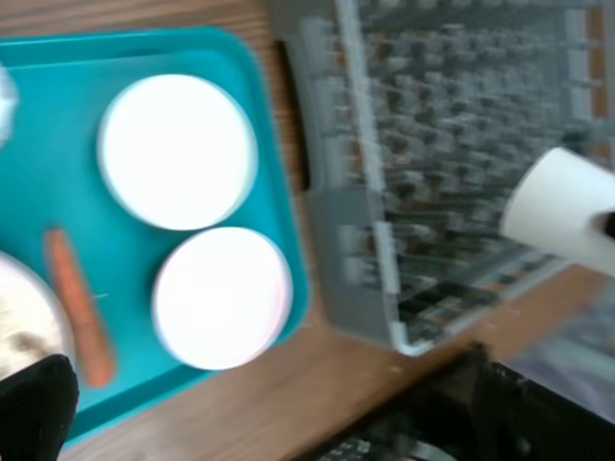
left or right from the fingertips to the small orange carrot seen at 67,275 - left
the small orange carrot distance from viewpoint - 12.3 inches
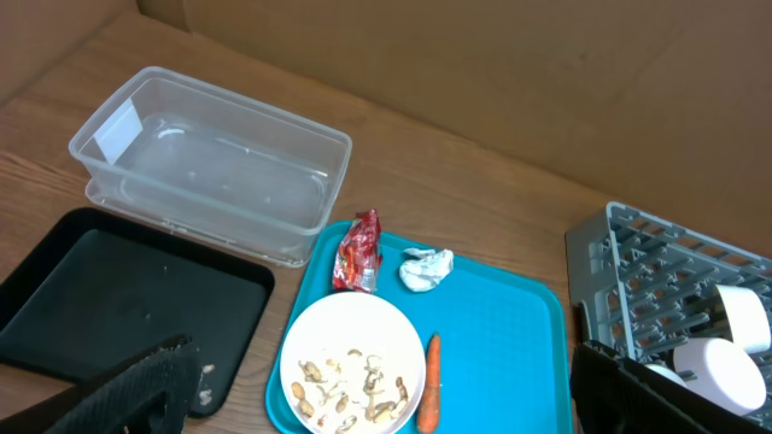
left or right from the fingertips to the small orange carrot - right
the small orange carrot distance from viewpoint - 18.9 inches
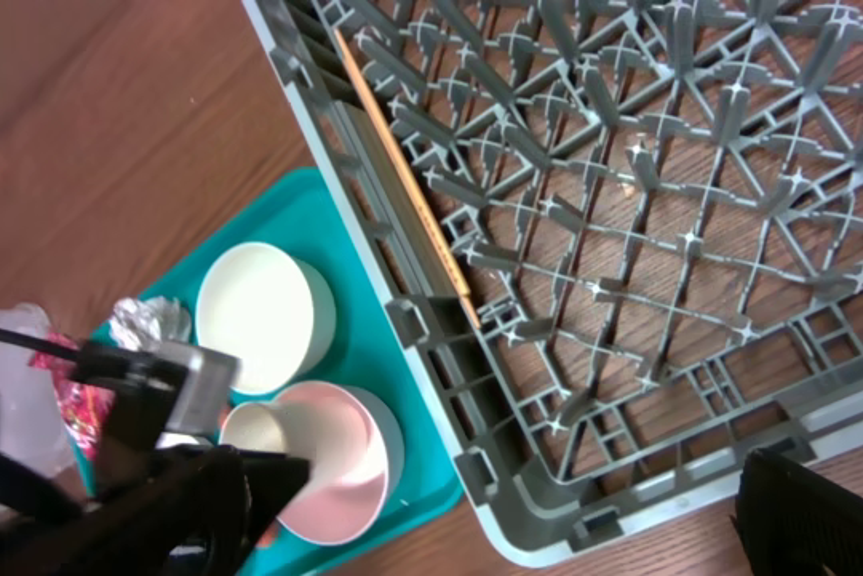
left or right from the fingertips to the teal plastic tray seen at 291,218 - left
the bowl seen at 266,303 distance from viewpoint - 16.4 inches
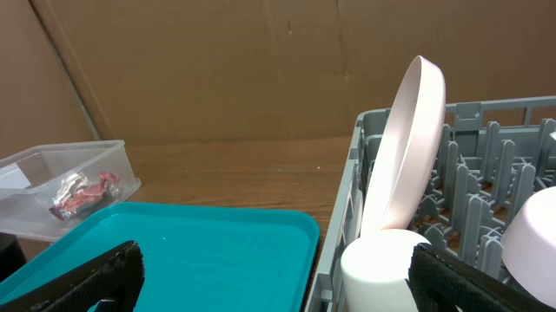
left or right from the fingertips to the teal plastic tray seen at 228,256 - left
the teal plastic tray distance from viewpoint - 14.2 inches
